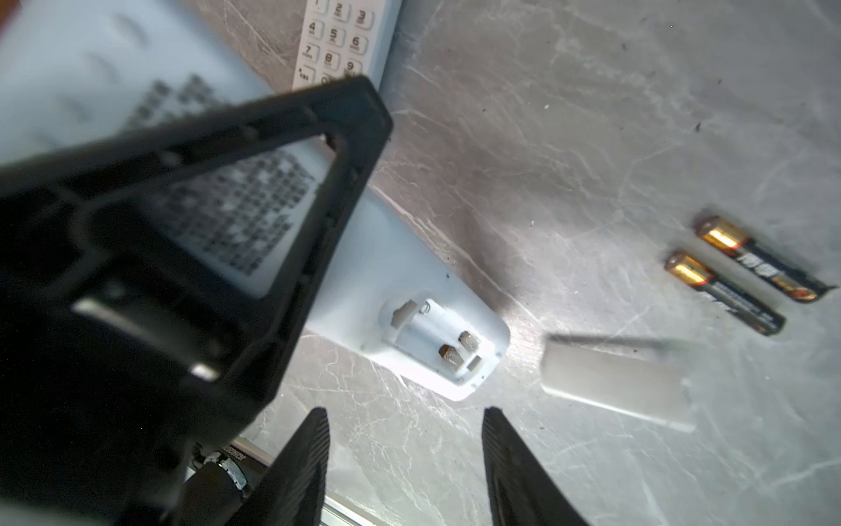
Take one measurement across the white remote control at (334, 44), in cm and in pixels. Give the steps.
Actual size ~ 5.0 cm
Endpoints: (300, 44), (390, 44)
Size in pixels = 390 - 300 = 90 px
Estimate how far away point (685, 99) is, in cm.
12.1
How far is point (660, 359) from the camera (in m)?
0.146
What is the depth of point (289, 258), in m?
0.078
